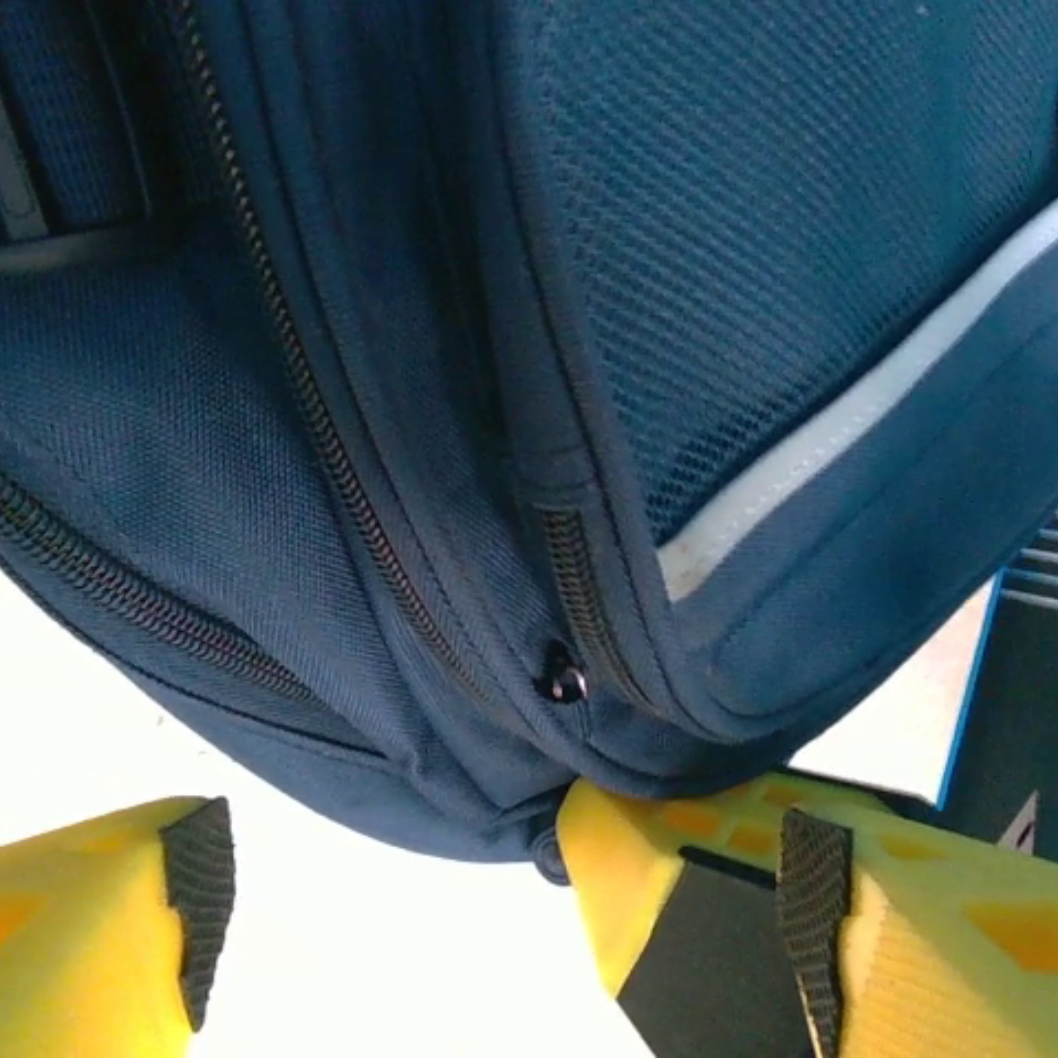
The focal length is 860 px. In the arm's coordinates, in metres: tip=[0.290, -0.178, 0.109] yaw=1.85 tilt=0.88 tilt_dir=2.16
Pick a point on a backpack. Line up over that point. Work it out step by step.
Backpack: pixel (265, 397)
Where the gripper would land: (222, 696)
Error right in the image: about 0.005 m
Error up in the image: about 0.044 m
Image right, in the arm's axes = (cos(yaw), sin(yaw)) = (cos(1.85), sin(1.85)) = (-0.276, 0.961)
Image up, in the arm's axes = (-sin(yaw), cos(yaw)) = (-0.961, -0.276)
Move = error right * image right + error up * image up = 0.005 * (-0.276, 0.961) + 0.044 * (-0.961, -0.276) = (-0.044, -0.007) m
Goal = tip + move = (0.290, -0.178) + (-0.044, -0.007) = (0.246, -0.185) m
Distance to move = sqrt((-0.044)^2 + (-0.007)^2) = 0.045 m
Lined up to begin with (within 0.02 m)? 0.045 >= 0.02, so no
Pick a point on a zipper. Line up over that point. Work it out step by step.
Zipper: pixel (452, 655)
Where the gripper would land: (222, 696)
Error right in the image: about 0.024 m
Error up in the image: about 0.005 m
Image right, in the arm's axes = (cos(yaw), sin(yaw)) = (cos(1.85), sin(1.85)) = (-0.276, 0.961)
Image up, in the arm's axes = (-sin(yaw), cos(yaw)) = (-0.961, -0.276)
Move = error right * image right + error up * image up = 0.024 * (-0.276, 0.961) + 0.005 * (-0.961, -0.276) = (-0.011, 0.022) m
Goal = tip + move = (0.290, -0.178) + (-0.011, 0.022) = (0.279, -0.156) m
Distance to move = sqrt((-0.011)^2 + 0.022^2) = 0.025 m
Lined up to begin with (within 0.02 m)? 0.025 >= 0.02, so no
